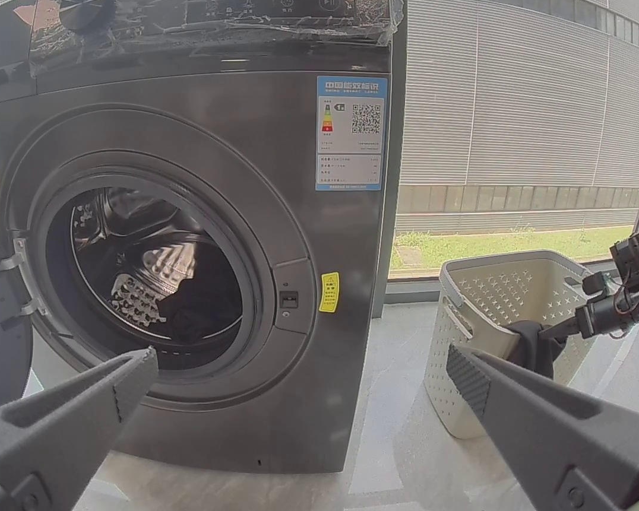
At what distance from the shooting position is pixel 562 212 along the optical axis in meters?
1.07

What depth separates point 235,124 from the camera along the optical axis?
0.863ft

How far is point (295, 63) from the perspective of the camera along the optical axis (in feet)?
0.78

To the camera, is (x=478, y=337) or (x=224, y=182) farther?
(x=478, y=337)

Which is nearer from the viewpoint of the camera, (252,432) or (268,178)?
(268,178)

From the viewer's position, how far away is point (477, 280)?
2.386ft

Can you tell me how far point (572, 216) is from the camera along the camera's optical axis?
108.4 cm

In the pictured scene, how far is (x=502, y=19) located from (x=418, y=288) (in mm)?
960

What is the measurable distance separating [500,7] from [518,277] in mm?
818

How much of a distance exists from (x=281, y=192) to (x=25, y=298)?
1.387ft

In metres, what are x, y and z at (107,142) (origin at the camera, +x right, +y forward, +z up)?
(-0.226, 0.266, 0.113)

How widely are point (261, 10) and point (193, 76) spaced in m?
0.09

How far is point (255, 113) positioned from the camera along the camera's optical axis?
0.26 meters

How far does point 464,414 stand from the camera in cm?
62.0

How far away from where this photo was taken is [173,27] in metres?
0.21

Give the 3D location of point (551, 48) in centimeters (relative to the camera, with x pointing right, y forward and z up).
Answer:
(81.8, 75.5, 65.4)

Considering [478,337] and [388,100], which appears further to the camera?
[478,337]
